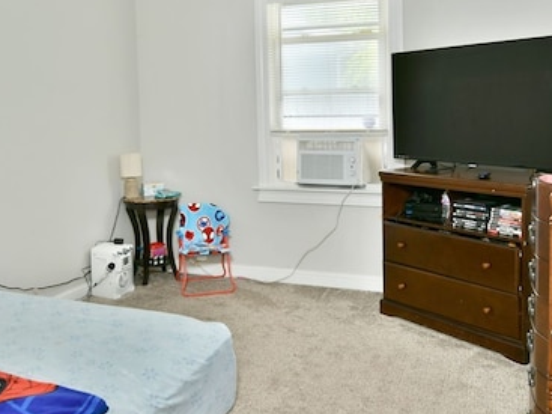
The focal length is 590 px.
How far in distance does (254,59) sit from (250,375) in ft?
7.69

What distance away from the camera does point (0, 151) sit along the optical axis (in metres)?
3.31

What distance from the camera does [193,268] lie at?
15.0 feet

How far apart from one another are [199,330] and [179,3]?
287cm

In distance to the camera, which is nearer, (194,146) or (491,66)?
(491,66)

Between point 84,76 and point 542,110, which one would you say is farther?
point 84,76

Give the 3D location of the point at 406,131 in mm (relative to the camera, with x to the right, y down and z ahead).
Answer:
(821, -478, 3703)

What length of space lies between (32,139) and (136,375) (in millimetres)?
2103

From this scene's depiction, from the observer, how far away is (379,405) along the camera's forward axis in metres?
2.58

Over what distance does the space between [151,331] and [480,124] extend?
2.10 m

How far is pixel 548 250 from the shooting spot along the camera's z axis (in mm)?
1319

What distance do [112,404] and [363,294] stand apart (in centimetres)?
250

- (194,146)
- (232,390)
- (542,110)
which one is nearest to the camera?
(232,390)

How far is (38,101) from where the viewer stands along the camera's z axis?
3.58 m

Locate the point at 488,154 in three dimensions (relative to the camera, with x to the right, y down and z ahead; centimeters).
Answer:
(116, -29, 325)

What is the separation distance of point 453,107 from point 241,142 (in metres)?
1.62

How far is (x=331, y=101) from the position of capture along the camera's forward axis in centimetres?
416

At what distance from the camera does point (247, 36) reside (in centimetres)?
423

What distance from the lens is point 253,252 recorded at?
4476 millimetres

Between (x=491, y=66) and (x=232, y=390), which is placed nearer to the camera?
(x=232, y=390)

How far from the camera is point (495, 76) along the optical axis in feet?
10.4

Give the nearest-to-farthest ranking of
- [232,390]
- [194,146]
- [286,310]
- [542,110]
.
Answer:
[232,390] < [542,110] < [286,310] < [194,146]

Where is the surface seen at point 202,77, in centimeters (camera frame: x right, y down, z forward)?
(-56, -99, 439)
